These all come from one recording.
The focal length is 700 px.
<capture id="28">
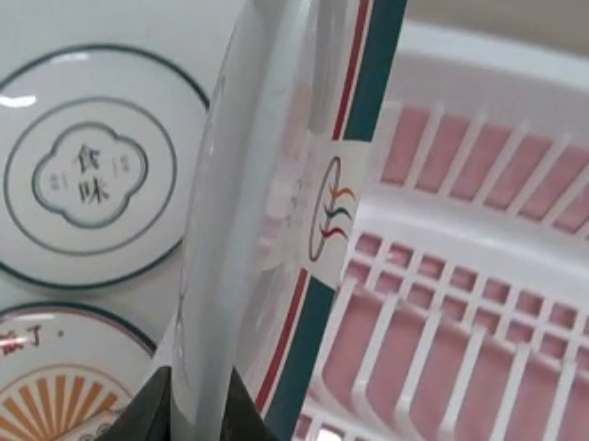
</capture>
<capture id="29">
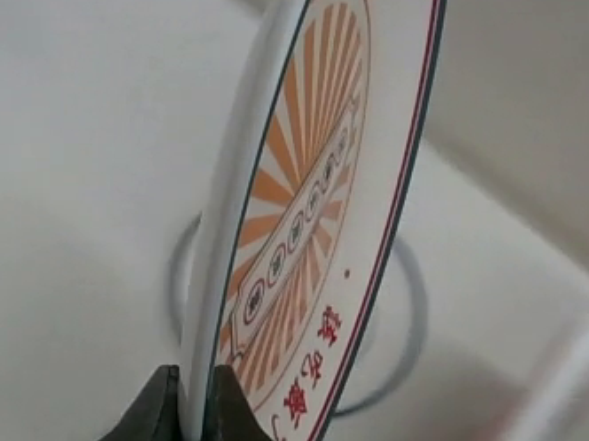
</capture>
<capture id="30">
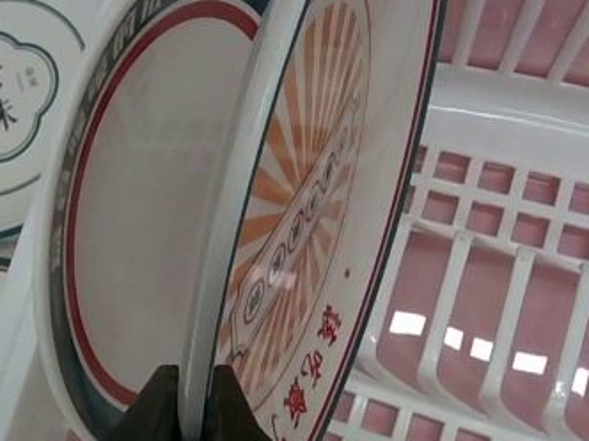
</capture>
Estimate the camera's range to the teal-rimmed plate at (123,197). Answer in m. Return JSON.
{"value_m": 0.218}
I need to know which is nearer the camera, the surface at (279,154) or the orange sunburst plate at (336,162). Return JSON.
{"value": "surface at (279,154)"}
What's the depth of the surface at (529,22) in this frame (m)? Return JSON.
{"value_m": 0.279}
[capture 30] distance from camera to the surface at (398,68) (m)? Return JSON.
{"value_m": 0.204}
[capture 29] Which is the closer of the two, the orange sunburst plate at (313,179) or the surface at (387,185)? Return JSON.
{"value": "orange sunburst plate at (313,179)"}
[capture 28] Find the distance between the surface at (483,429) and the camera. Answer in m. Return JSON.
{"value_m": 0.388}
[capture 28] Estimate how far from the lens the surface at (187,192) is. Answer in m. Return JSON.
{"value_m": 0.455}
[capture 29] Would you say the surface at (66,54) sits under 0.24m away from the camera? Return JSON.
{"value": false}
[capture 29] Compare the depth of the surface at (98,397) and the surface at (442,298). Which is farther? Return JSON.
{"value": "surface at (442,298)"}
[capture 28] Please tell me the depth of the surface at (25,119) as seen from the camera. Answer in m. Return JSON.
{"value_m": 0.477}
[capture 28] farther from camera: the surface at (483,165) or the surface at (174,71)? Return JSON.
{"value": "surface at (174,71)"}
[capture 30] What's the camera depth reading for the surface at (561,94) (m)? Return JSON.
{"value_m": 0.317}
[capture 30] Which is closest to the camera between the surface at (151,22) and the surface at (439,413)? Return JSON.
{"value": "surface at (151,22)"}
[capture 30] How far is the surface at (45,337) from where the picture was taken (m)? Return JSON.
{"value_m": 0.169}
